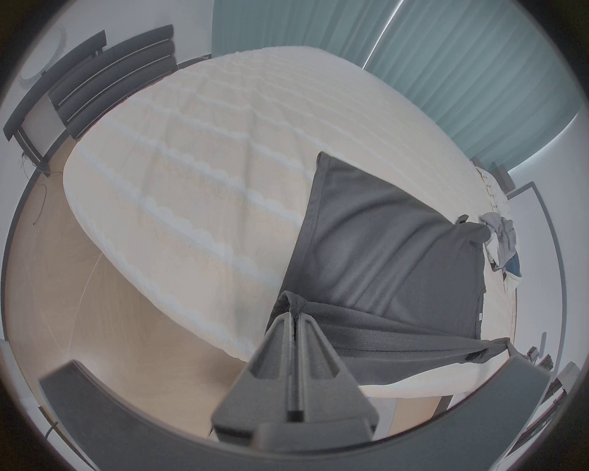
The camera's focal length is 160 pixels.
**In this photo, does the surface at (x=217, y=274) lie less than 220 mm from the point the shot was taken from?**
yes

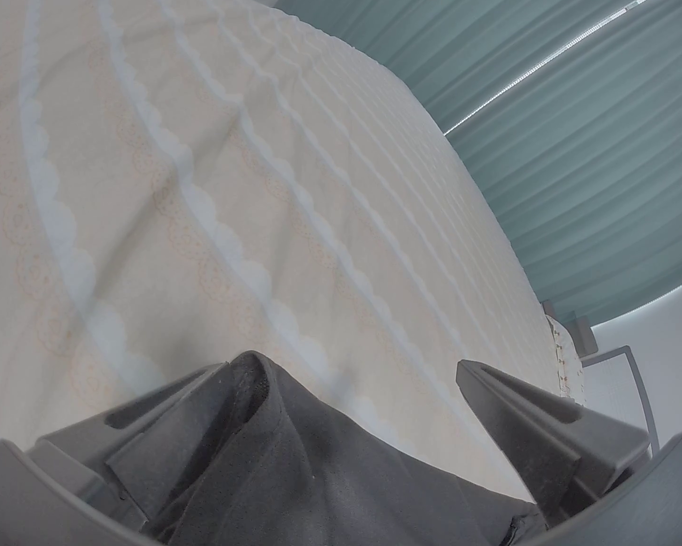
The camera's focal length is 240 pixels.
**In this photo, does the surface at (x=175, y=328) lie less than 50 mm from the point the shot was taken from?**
no

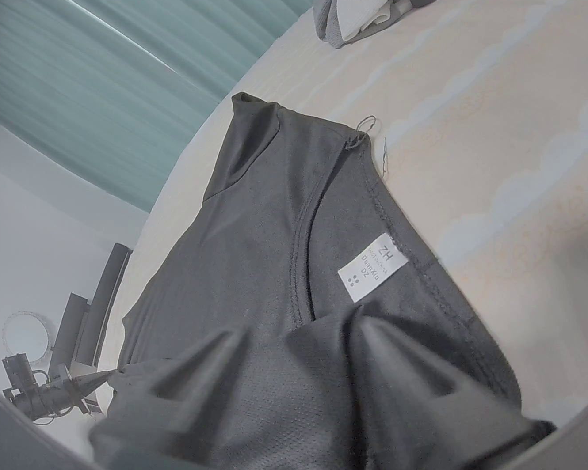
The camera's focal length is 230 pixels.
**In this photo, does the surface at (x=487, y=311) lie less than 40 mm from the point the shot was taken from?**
no

